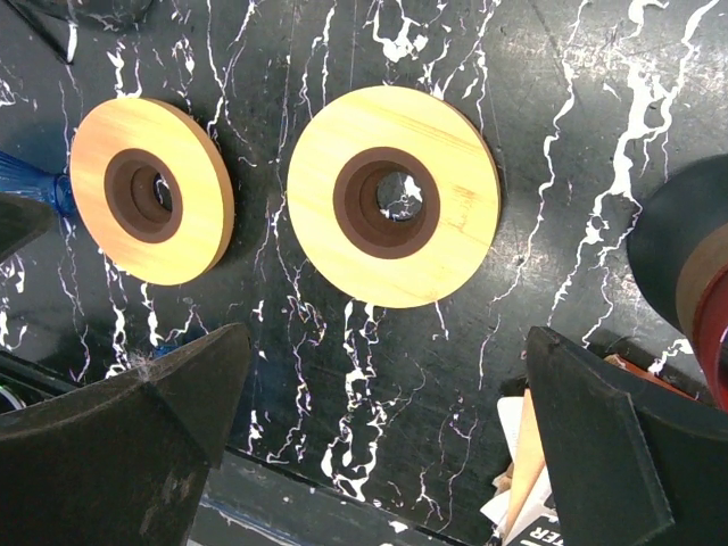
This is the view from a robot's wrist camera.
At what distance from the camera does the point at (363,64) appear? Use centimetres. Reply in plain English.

27.4 cm from the camera.

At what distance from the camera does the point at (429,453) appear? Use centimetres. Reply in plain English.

33.9 cm from the camera.

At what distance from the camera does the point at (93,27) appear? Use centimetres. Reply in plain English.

33.5 cm from the camera.

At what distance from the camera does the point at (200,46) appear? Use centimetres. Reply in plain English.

30.9 cm from the camera.

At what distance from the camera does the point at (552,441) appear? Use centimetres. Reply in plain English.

11.9 cm from the camera.

